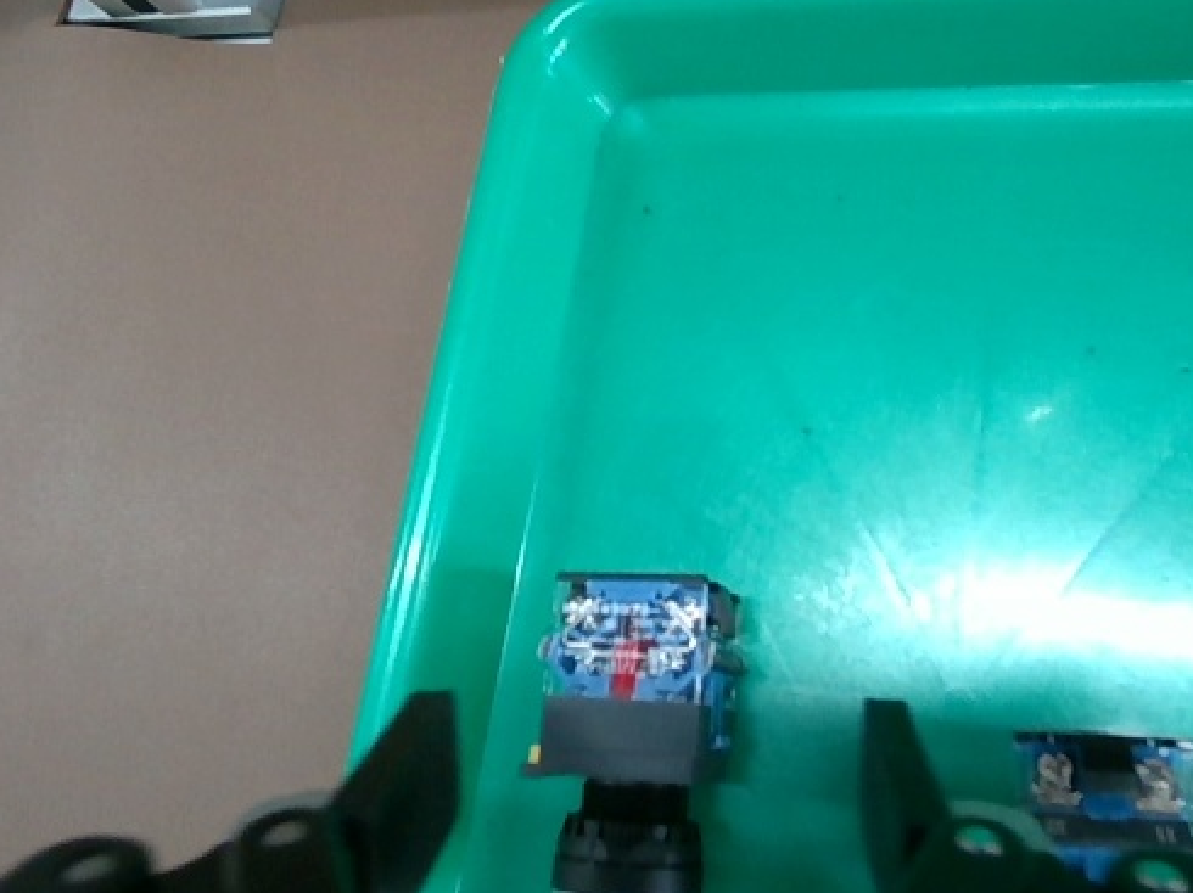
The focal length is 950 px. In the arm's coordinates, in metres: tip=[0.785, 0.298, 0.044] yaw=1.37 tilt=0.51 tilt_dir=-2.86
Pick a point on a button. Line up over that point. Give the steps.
Button: pixel (639, 675)
Spot straight below the gripper: (690, 739)
Error right in the picture ≈ -0.011 m
Error up in the picture ≈ 0.012 m
Picture right, in the arm's axes = (cos(yaw), sin(yaw)) = (cos(1.37), sin(1.37)) = (0.199, 0.980)
Picture up, in the arm's axes = (-sin(yaw), cos(yaw)) = (-0.980, 0.199)
Move = error right · picture right + error up · picture up = -0.011 · (0.199, 0.980) + 0.012 · (-0.980, 0.199) = (-0.014, -0.008) m
New position = tip + move = (0.785, 0.298) + (-0.014, -0.008) = (0.771, 0.290) m
Distance to move = √((-0.014)² + (-0.008)²) = 0.016 m
Lined up already (within 0.02 m)? 0.016 < 0.02, so yes
